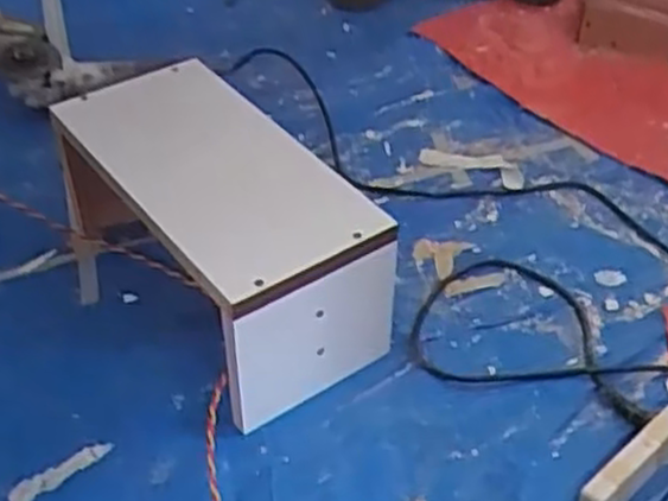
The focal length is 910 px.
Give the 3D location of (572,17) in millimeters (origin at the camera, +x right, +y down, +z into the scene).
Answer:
(360, -352, 1367)

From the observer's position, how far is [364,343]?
896mm

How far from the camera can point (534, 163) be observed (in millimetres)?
1150

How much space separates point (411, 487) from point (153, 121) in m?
0.487

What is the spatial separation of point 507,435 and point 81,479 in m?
0.392

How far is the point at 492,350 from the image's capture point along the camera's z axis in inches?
37.09

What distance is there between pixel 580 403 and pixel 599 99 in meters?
0.582

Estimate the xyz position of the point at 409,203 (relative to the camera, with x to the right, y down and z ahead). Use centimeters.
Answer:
(9.2, -5.7, 110.1)

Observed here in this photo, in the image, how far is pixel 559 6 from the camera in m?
1.385

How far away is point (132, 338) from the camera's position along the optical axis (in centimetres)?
94.8

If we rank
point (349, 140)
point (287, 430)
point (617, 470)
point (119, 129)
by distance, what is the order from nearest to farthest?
1. point (617, 470)
2. point (287, 430)
3. point (119, 129)
4. point (349, 140)

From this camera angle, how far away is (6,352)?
0.920 meters

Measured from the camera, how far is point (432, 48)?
4.318 feet

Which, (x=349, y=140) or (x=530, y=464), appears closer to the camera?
(x=530, y=464)

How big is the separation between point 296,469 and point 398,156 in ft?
1.544

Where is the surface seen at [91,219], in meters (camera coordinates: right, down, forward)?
(-0.281, -0.037, 1.069)

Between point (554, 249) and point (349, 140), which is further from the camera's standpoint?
point (349, 140)

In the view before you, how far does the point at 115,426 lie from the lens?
0.860 metres

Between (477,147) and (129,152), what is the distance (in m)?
0.444

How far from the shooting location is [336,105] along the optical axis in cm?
124.0

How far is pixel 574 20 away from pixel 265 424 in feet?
2.703

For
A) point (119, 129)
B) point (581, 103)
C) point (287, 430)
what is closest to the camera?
point (287, 430)

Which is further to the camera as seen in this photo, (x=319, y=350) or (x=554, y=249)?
(x=554, y=249)
